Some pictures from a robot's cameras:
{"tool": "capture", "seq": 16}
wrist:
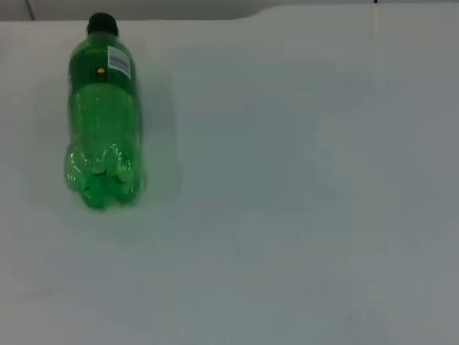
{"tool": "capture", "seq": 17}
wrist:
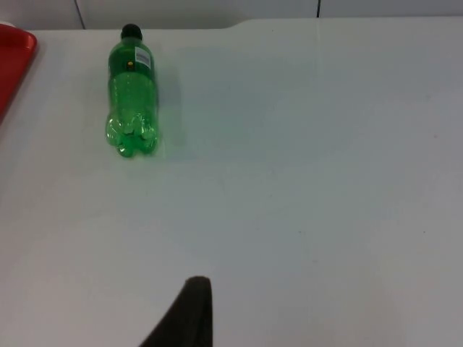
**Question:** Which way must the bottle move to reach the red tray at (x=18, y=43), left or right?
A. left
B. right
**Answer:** A

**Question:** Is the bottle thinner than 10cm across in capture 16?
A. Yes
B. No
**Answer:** A

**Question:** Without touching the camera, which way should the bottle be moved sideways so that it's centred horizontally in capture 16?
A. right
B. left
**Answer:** A

